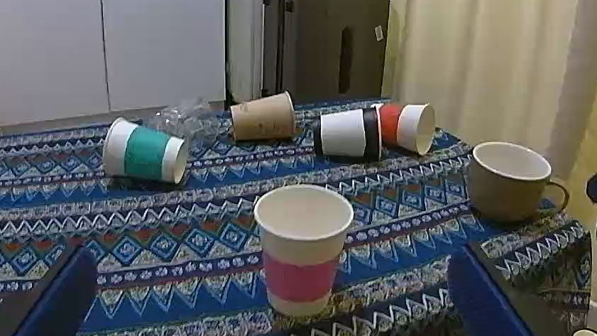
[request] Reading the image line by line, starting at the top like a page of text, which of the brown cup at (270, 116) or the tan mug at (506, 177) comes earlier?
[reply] the brown cup
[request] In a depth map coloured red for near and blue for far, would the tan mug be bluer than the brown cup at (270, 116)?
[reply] no
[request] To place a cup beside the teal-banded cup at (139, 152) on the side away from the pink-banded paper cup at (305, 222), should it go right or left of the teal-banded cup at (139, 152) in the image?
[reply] left
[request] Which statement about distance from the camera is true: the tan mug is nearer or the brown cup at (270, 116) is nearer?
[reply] the tan mug is nearer
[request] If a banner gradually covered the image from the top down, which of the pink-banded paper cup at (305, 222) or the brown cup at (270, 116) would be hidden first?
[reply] the brown cup
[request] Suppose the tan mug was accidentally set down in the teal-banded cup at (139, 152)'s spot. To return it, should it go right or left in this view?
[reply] right
